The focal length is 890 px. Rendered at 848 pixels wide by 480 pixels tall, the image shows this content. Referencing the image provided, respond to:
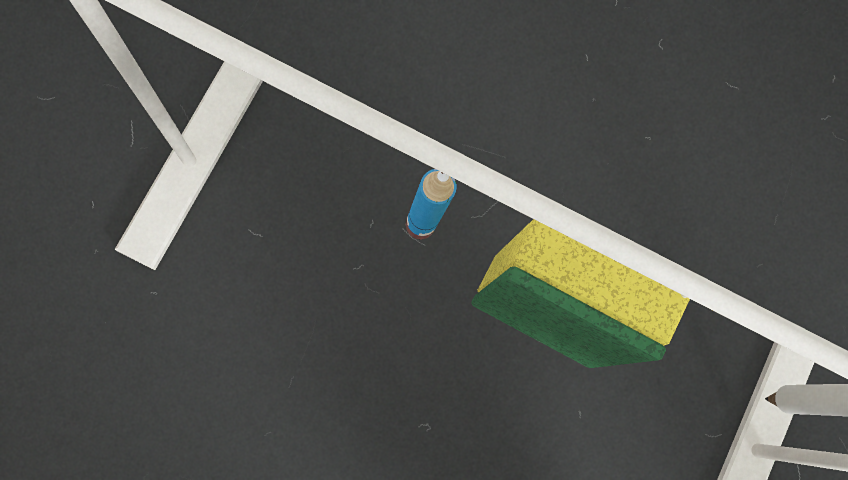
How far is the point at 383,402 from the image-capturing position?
636mm

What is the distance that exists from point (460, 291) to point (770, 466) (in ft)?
0.838

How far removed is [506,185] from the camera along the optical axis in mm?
342

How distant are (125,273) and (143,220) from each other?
4.0cm

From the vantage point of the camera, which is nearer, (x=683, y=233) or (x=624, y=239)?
(x=624, y=239)

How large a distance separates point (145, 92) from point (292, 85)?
0.575 ft

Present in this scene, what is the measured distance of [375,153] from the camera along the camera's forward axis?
667 mm

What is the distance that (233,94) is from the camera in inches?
25.67

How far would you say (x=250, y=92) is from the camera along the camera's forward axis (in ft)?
2.146

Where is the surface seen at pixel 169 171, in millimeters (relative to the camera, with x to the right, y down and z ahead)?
(-182, -49, 638)

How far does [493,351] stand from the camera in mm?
649

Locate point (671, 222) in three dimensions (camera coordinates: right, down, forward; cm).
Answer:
(18.8, -1.3, 67.8)

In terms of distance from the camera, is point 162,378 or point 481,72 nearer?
point 162,378

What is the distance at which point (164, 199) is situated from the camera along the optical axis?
0.635 metres

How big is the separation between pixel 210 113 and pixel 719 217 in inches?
15.35

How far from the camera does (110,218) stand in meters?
0.641

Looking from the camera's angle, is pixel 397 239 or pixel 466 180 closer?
pixel 466 180

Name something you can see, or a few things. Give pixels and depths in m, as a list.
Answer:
- sponge [579,300]: 0.359 m
